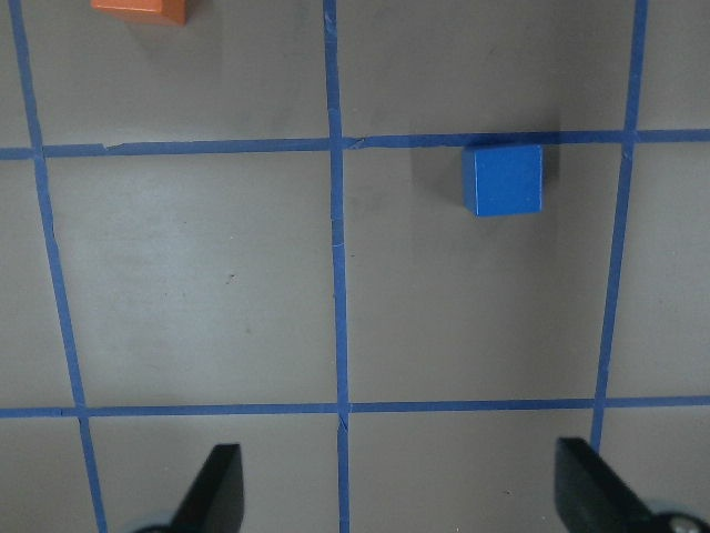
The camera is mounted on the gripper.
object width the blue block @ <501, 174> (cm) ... 5.9
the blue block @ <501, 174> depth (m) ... 0.376
